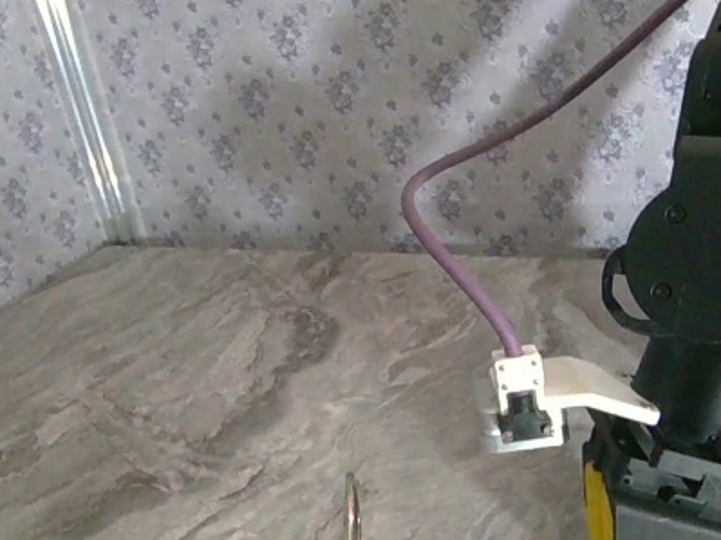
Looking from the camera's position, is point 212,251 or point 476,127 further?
point 212,251

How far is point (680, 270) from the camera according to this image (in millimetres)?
247

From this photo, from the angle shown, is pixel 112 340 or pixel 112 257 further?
pixel 112 257

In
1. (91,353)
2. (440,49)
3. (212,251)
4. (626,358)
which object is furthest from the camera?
(212,251)

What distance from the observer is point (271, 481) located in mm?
471

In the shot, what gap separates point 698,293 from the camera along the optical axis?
0.244 meters

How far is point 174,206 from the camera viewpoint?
0.983 meters

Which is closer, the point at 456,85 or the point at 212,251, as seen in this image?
the point at 456,85

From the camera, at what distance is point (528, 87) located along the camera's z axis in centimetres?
74.6

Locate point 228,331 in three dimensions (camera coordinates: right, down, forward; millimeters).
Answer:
(-127, 59, 675)

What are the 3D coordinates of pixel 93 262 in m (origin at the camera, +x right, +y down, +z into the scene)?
(-0.343, -0.009, 0.897)

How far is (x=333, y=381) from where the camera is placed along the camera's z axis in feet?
1.876

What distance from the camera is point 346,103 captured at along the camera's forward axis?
828 mm

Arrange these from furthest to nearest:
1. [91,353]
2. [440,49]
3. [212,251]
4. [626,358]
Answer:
[212,251], [440,49], [91,353], [626,358]

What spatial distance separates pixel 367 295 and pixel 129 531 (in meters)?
0.338

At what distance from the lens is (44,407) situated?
0.595m

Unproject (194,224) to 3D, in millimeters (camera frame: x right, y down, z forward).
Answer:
(-232, -62, 984)

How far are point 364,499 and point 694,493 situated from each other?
20.7 cm

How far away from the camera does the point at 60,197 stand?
0.924m

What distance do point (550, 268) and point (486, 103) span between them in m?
0.192

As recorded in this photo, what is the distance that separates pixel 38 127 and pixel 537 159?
0.610 meters

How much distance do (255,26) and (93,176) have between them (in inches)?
12.68

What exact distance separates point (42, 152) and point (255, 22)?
0.321m
